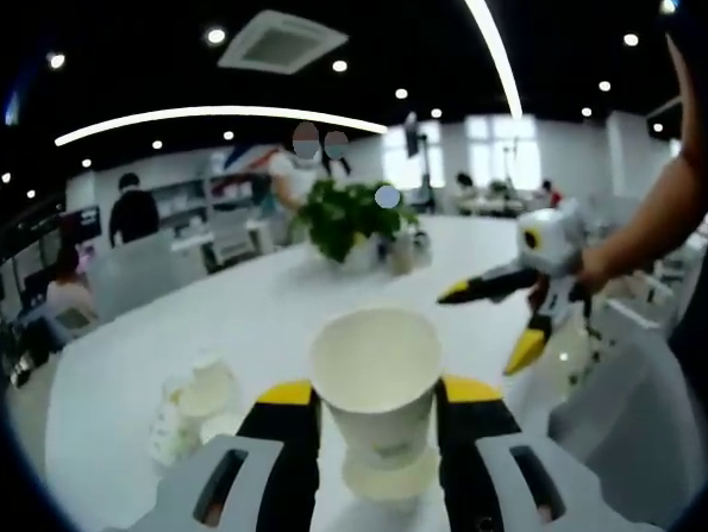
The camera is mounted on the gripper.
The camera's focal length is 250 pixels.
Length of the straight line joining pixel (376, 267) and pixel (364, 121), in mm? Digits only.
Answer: 5286
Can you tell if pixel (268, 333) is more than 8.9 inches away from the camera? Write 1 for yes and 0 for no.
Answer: 1
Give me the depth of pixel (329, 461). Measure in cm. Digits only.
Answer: 22.0
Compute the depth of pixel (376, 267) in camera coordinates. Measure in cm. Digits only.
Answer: 84.6
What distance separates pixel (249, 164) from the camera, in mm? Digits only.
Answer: 5089
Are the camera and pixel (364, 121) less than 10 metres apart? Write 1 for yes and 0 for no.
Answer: 1
